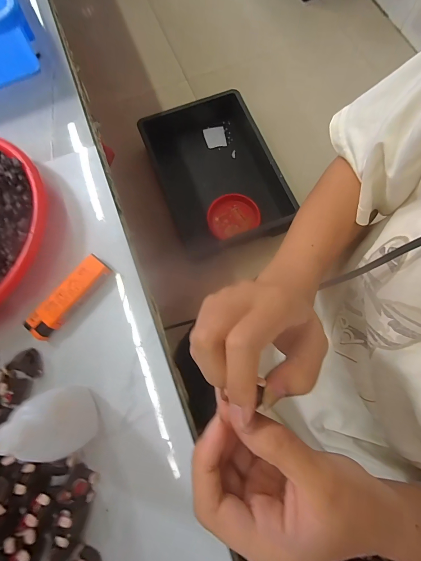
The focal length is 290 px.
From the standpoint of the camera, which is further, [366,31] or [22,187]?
[366,31]

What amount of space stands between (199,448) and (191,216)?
49.50 inches

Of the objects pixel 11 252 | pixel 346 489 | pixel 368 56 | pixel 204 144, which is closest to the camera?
pixel 346 489

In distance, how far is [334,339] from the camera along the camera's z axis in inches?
12.39

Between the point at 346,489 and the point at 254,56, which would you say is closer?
the point at 346,489

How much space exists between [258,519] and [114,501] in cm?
12.2

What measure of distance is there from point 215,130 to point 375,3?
3.851 feet

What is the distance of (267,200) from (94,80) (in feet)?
3.082

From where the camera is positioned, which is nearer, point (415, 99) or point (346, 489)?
point (346, 489)

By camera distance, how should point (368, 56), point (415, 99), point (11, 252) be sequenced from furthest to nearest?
point (368, 56)
point (11, 252)
point (415, 99)

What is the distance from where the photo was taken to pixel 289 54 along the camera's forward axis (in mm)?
1454

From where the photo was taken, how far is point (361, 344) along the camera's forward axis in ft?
0.939

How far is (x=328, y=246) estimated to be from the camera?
0.255m

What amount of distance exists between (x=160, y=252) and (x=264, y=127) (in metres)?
0.848

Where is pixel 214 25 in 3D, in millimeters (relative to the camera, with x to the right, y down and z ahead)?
(19, -1269, 1429)

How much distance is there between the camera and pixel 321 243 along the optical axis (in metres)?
0.255

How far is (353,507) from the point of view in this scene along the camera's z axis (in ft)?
0.461

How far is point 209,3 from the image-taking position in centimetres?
144.8

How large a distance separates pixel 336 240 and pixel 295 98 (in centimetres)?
150.9

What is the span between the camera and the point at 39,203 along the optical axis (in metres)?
0.249

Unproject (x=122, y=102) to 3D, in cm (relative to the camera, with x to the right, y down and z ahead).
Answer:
(-40.5, -82.1, 132.3)

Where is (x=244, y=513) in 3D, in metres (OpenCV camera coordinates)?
(0.016, 0.113, 0.139)

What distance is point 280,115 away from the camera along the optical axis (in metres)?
1.466
